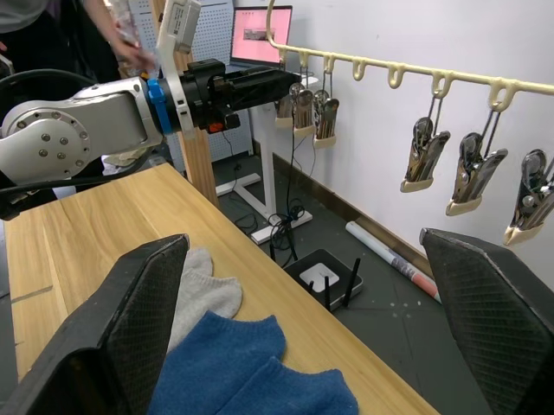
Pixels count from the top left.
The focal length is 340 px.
What's the camera's distance to pixel x=134, y=92? I need it in inches. Answer in JSON.
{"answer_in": 11}

Of the two, pixel x=170, y=307 and pixel x=385, y=246, which is closest to the camera? Answer in JSON.
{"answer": "pixel x=170, y=307"}

is pixel x=205, y=275 further away than 30in from cam
Answer in JSON.
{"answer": false}

which one closer to camera, pixel x=228, y=285 or pixel x=312, y=399? Answer in JSON.
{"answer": "pixel x=312, y=399"}

Guess how far pixel x=301, y=401 is from the lens. I need it in inches. Answer in JSON.
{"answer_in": 11}

